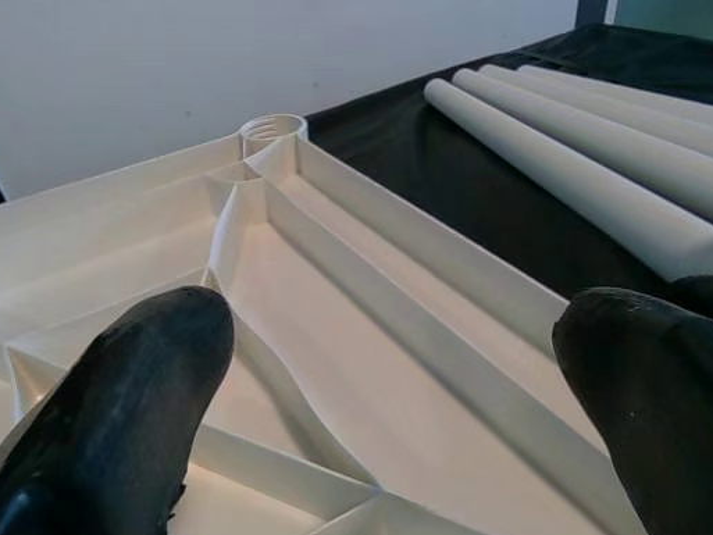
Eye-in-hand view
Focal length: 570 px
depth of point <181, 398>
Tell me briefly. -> 0.080m.
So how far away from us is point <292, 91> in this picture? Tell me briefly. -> 0.640m or so.
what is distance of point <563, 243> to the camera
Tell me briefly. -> Somewhere near 0.342m.
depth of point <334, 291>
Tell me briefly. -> Roughly 0.317m.
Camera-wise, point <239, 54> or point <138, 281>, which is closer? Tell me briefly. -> Point <138, 281>, by the look of it.
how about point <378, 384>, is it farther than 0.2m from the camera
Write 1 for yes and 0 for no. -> 1
